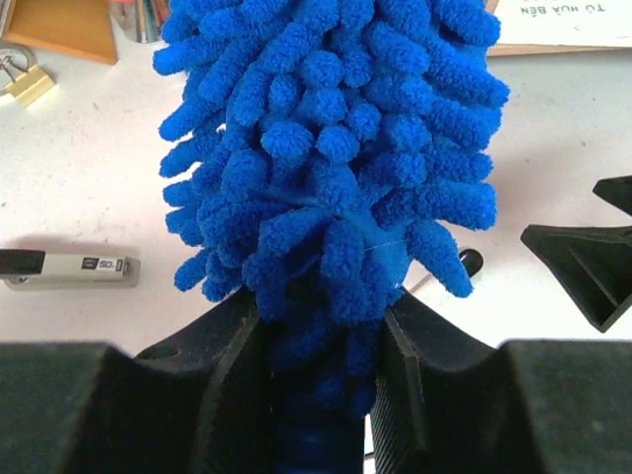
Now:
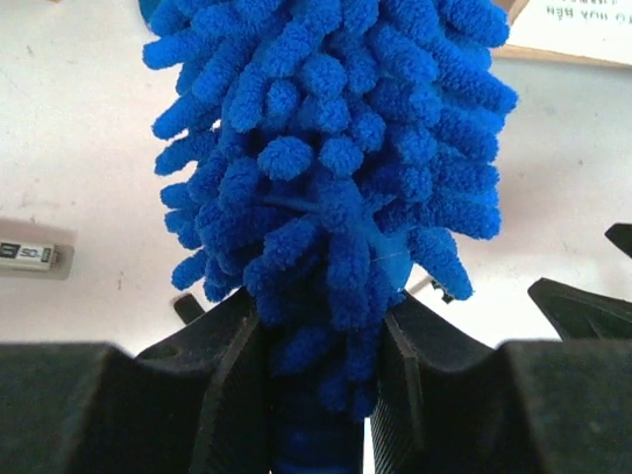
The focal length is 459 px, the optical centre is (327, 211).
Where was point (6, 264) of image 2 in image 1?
[89, 276]
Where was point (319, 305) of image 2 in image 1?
moved
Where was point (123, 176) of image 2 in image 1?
hidden
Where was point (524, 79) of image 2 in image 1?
[521, 76]
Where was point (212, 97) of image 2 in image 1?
moved
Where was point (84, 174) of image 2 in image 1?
[144, 199]
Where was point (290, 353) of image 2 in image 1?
moved
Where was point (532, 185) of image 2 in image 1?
[538, 169]
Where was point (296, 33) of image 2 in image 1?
moved
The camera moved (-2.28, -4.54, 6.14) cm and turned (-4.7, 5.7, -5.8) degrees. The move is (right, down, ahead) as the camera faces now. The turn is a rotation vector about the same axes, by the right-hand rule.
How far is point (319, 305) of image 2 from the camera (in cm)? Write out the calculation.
Match in image 1: it moved, so can't triangulate
Depth by eye ≈ 10.4 cm
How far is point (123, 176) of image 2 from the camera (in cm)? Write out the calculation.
Match in image 1: hidden, so can't triangulate
Depth by eye ≈ 46.7 cm
